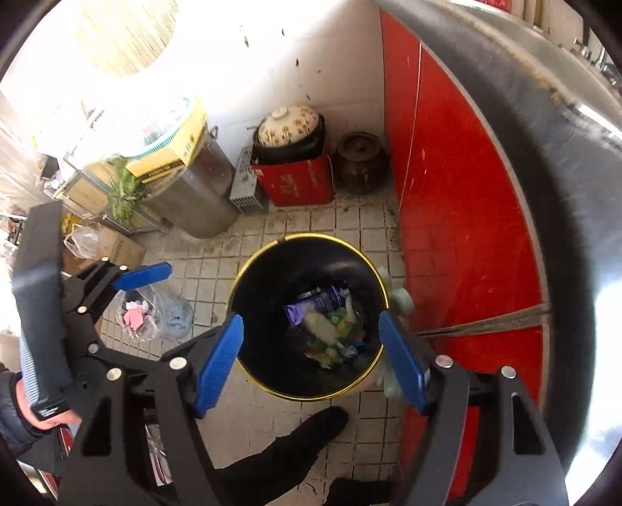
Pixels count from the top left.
1. Please report the distance between the lens and the point at (274,163). Tell me briefly.
The point at (274,163) sits about 740 mm away.
2. Compute the depth difference, the point at (304,334) minus the point at (471,209). Tell me briefly.
By about 297 mm.
3. Is the point at (429,392) more than 100 mm from where the picture was taken?
no
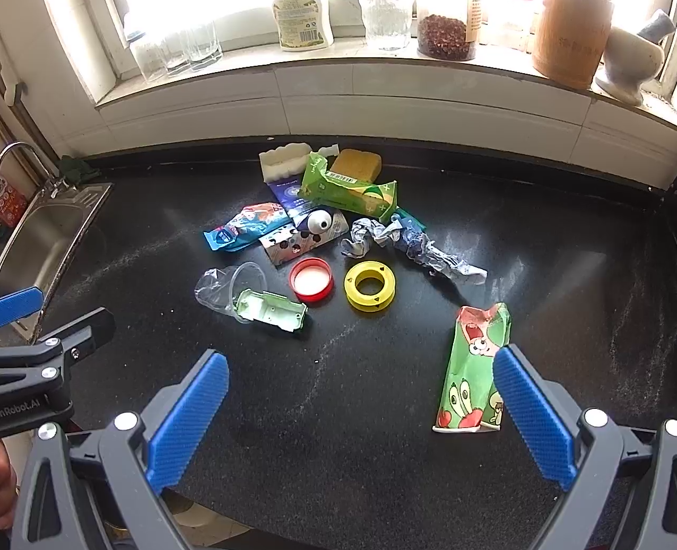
4. Please report the distance between the lens and the point at (504,498). Tell me briefly.
The point at (504,498) sits about 236 mm away.
5. Compute the depth difference, the point at (215,484) minus the point at (535,395). Tell me briefly.
By about 202 mm.
6. Is the point at (541,128) more than 200 mm from where the picture was taken?
yes
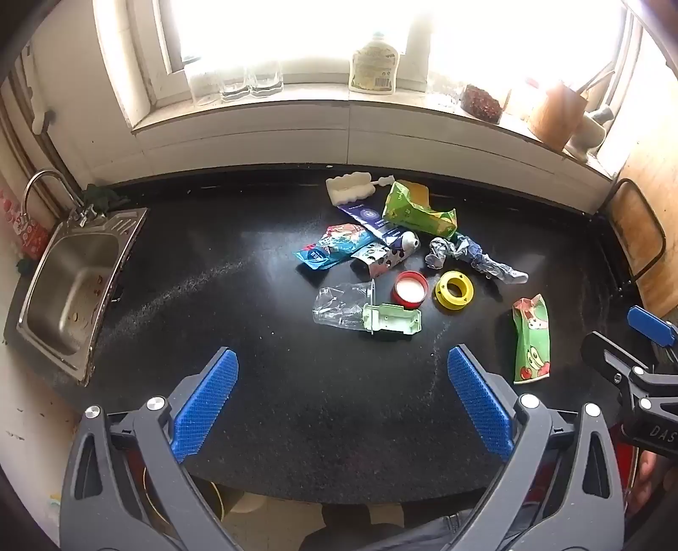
7. Please report the distance between the lens and the point at (344,321). Tell me briefly.
The point at (344,321) sits about 315 mm away.
8. Compute the depth difference, the point at (547,170) minus the point at (228,478). Tell me briefly.
By about 155 mm.
9. Is the point at (273,245) more than 600 mm from where the picture was taken?
no
